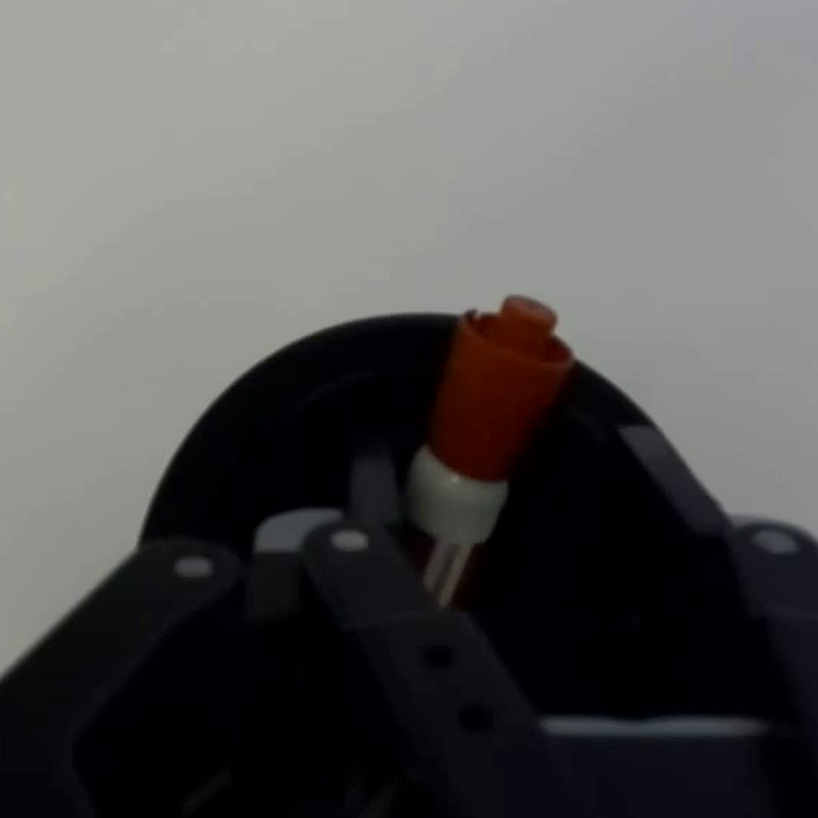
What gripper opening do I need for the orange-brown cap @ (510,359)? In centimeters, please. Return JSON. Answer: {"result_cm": 1.7}
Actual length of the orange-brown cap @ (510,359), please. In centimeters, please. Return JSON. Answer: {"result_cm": 3.0}
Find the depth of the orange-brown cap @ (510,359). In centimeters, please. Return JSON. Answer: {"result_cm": 15.7}
